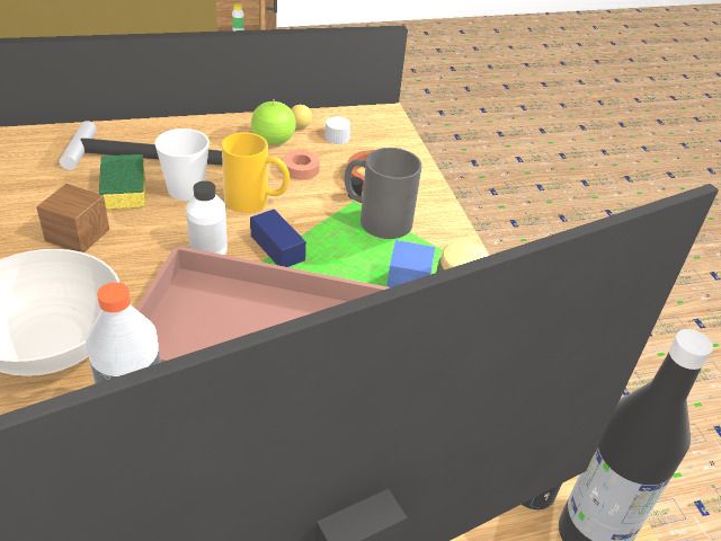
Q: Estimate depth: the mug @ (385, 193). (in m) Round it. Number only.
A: 1.12
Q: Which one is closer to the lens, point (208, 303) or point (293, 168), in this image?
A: point (208, 303)
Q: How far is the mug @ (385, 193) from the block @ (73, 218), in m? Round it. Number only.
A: 0.44
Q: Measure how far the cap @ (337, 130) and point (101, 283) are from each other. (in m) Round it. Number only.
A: 0.53
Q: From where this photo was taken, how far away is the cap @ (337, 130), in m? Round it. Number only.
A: 1.35
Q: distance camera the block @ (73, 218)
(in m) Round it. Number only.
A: 1.06
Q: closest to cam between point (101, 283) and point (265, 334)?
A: point (265, 334)
